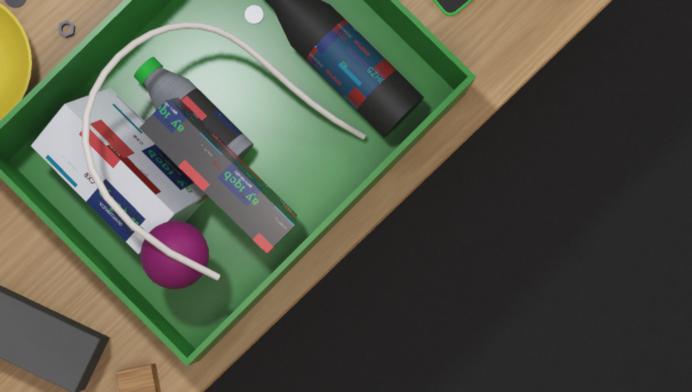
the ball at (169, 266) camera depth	4 ft.
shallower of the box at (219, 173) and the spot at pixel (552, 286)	The box at (219, 173).
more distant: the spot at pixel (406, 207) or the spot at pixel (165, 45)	The spot at pixel (406, 207).
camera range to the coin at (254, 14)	5 ft.
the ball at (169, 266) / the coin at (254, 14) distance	1 ft.
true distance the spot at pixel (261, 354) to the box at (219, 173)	3 ft.
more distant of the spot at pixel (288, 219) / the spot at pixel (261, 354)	The spot at pixel (261, 354).
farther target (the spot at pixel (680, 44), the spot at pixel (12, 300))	The spot at pixel (680, 44).
